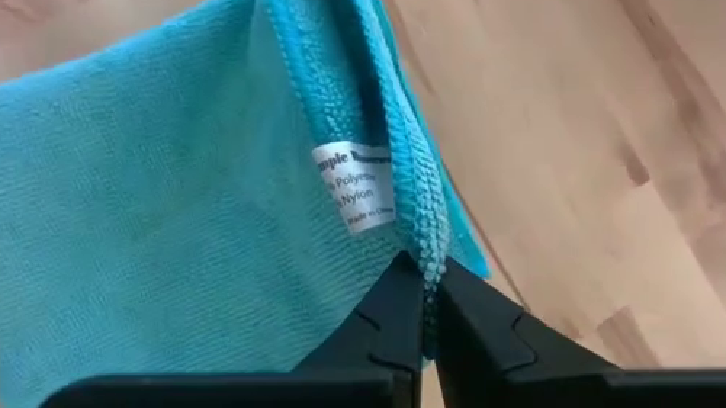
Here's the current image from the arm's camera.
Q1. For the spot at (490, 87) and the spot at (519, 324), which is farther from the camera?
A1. The spot at (490, 87) is the farther one.

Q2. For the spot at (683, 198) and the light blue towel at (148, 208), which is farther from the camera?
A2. The spot at (683, 198) is the farther one.

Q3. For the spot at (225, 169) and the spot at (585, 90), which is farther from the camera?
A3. The spot at (585, 90) is the farther one.

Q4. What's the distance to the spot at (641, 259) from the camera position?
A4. 21.5 cm or so.

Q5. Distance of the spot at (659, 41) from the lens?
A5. 22.0 cm.

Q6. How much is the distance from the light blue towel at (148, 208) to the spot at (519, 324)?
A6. Just about 15.8 cm.

